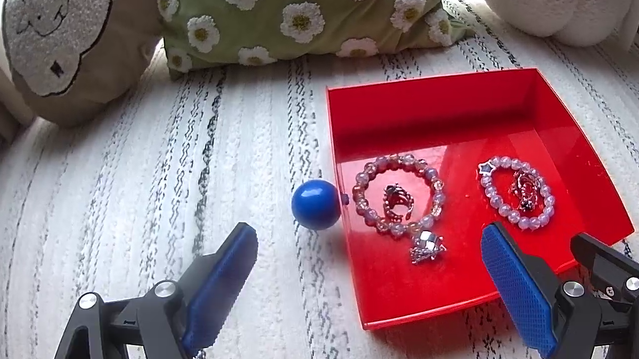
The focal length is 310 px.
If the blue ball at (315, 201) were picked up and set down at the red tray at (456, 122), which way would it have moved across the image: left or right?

right

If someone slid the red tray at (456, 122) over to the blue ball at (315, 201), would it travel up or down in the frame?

down

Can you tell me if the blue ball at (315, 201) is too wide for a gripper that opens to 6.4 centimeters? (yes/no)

no

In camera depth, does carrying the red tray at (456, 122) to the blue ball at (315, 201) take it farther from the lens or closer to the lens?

closer

